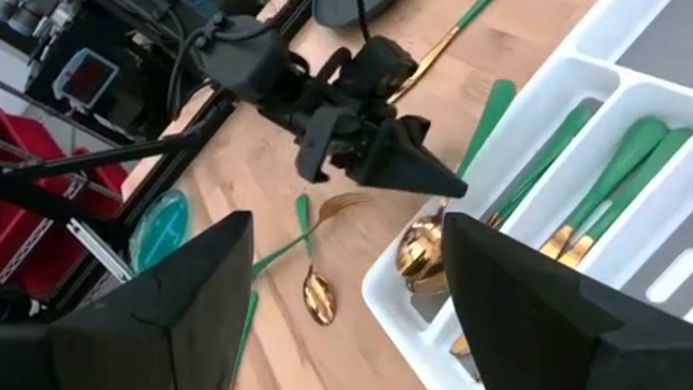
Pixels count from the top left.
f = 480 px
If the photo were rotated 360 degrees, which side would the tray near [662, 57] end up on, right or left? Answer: Right
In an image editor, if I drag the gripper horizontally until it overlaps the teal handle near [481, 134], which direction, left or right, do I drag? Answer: Right
